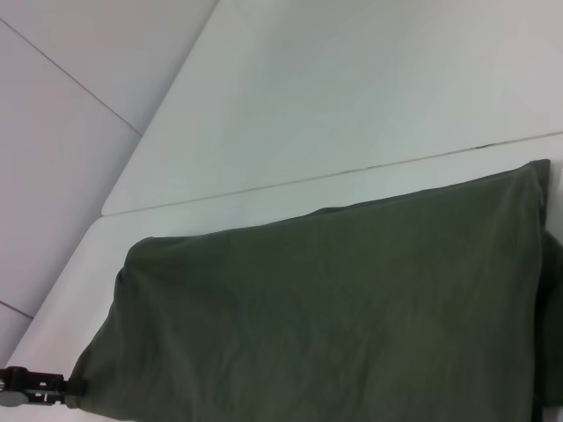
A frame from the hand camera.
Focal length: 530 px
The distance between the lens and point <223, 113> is 847 millimetres.
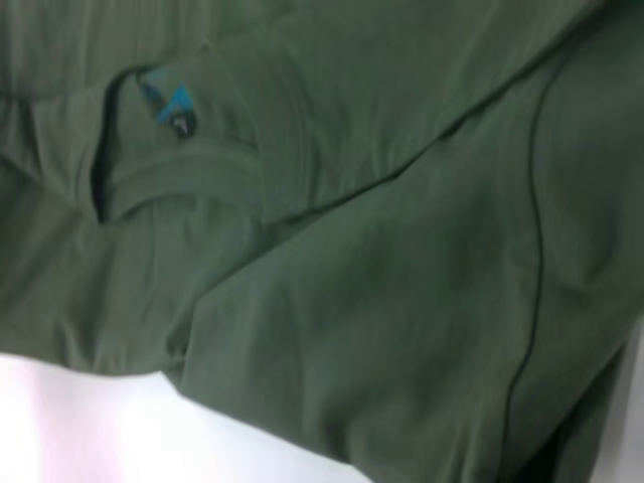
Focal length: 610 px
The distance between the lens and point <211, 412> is 306 millimetres.
